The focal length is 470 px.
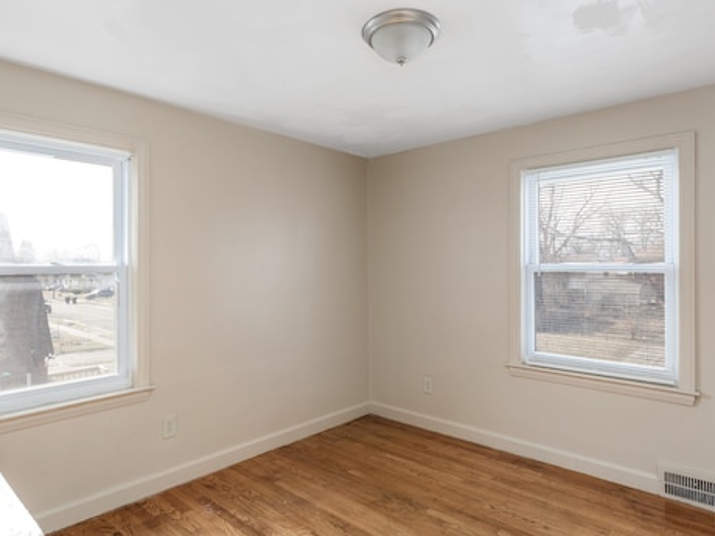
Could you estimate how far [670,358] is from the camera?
2808 mm

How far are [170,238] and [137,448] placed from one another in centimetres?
127

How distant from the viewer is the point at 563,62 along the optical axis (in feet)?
7.65

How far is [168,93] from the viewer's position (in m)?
2.75

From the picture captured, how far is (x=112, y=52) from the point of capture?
2.22 metres

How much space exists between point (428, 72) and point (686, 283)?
1902mm

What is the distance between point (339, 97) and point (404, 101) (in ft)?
1.34

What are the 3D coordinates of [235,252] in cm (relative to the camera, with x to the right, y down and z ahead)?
(-86, -11, 331)

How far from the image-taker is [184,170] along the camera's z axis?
3.02 m

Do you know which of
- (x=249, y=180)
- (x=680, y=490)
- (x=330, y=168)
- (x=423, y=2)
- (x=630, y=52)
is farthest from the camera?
(x=330, y=168)

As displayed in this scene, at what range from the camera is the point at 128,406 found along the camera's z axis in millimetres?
2762

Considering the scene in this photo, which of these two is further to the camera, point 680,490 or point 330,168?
point 330,168

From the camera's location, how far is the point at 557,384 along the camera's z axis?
3.22 meters

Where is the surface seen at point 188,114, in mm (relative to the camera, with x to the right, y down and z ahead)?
(-1092, -999, 3040)

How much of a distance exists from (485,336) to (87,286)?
8.87ft

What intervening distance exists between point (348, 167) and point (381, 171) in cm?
30

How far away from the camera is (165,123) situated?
115 inches

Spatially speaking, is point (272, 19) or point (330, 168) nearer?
point (272, 19)

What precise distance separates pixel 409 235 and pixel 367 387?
149cm

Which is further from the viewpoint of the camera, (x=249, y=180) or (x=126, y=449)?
(x=249, y=180)

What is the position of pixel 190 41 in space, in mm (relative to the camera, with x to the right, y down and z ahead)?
(-751, -1022, 2106)

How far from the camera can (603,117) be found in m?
2.99

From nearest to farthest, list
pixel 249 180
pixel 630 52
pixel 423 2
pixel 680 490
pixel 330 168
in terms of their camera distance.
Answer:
pixel 423 2, pixel 630 52, pixel 680 490, pixel 249 180, pixel 330 168
